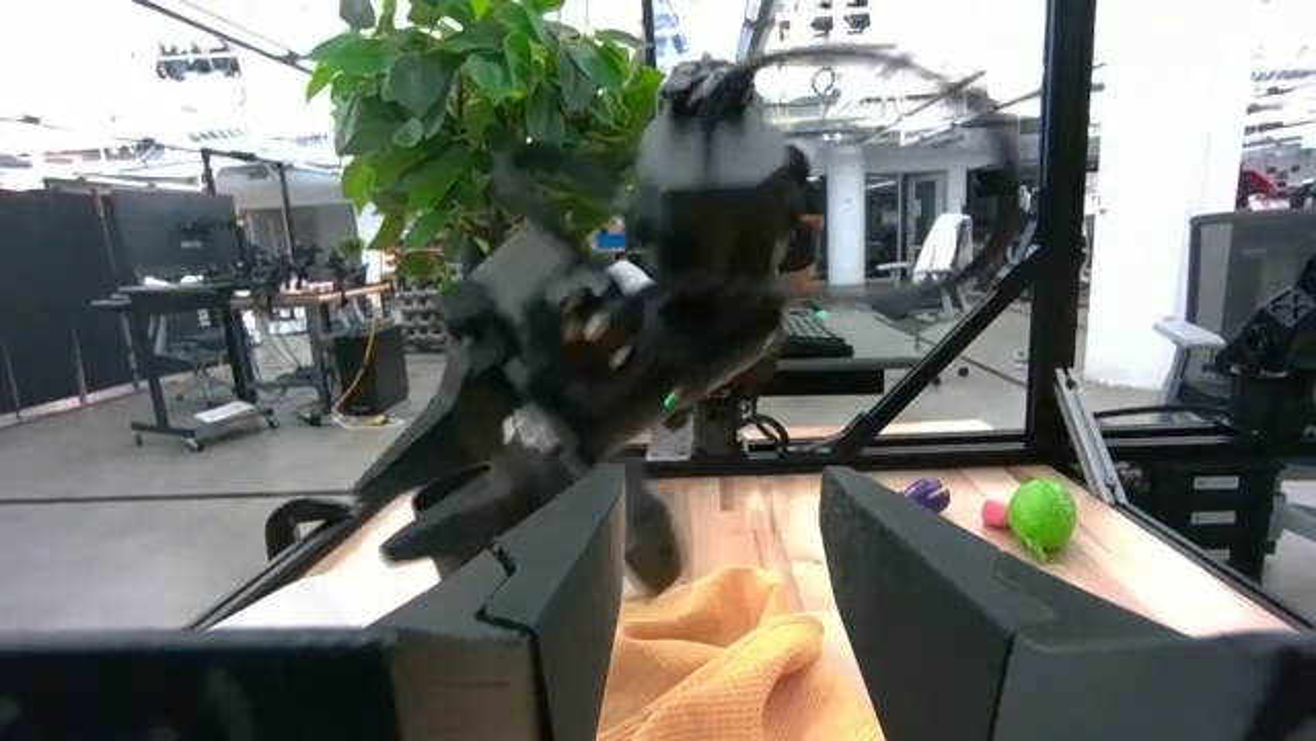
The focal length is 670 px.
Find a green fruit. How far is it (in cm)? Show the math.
Position in the image: (1043, 501)
Edges: (1019, 539), (1067, 491)
Span in the image = sqrt((1067 - 1019)^2 + (539 - 491)^2) = 68 px
True span: about 5.8 cm
Depth = focal length * true span / span in the image = 670 * 5.8 / 68 = 57.1 cm
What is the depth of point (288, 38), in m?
4.42
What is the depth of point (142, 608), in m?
2.06
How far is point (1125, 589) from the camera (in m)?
0.50
